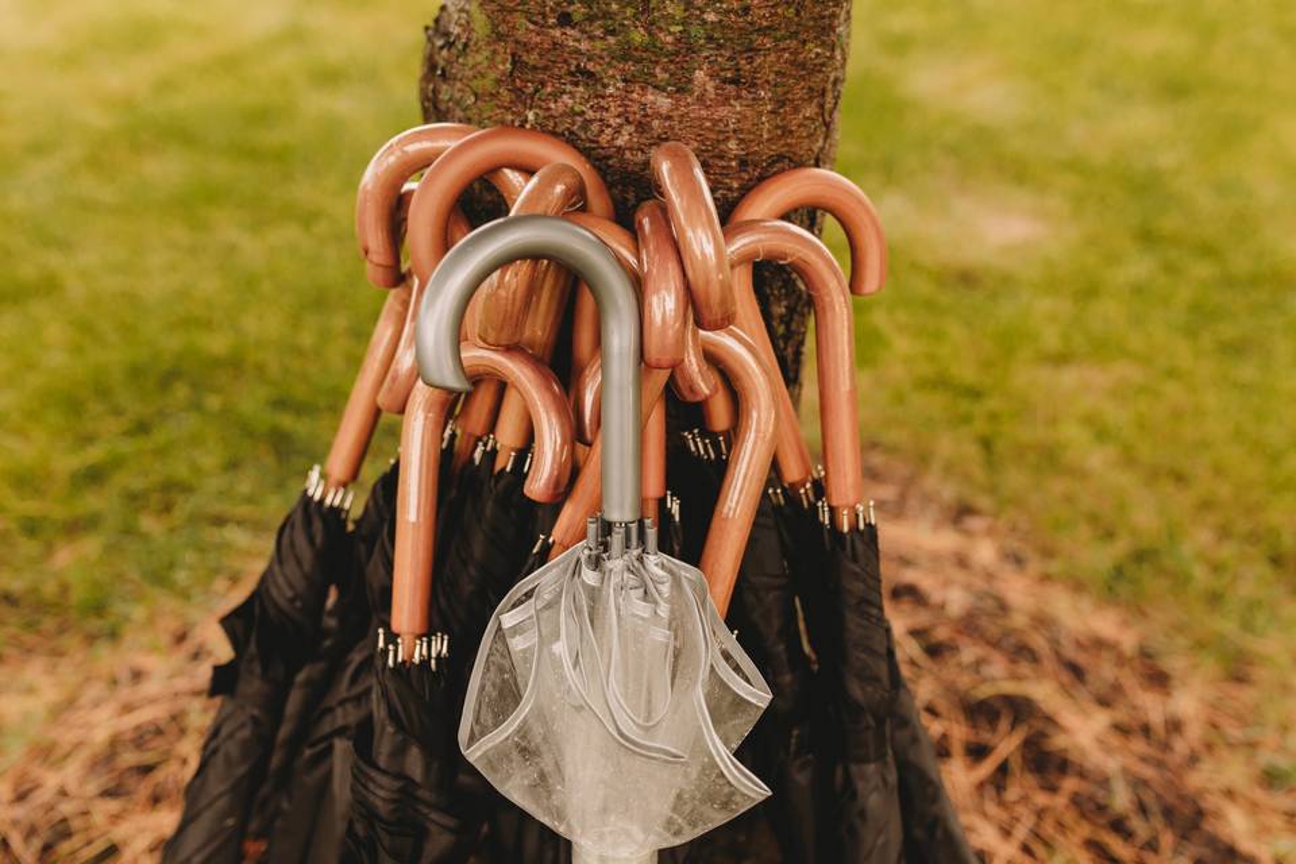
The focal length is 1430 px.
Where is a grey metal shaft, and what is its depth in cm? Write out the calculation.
Position in the image: (610, 330)
Endpoints: (470, 235), (637, 516)
Size in the image = sqrt((637 - 470)^2 + (516 - 235)^2) = 327 px
Real size ≈ 14.4 cm
Distance = focal length * real size / size in the image = 1430 * 14.4 / 327 = 63.0 cm
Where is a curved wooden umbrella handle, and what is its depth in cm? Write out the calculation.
Position in the image: (429, 470)
Endpoints: (392, 627), (535, 359)
Size in the image = sqrt((535 - 392)^2 + (627 - 359)^2) = 304 px
Real size ≈ 15.6 cm
Distance = focal length * real size / size in the image = 1430 * 15.6 / 304 = 73.4 cm
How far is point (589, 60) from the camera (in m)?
0.742
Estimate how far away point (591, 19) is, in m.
0.731
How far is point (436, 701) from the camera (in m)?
0.763
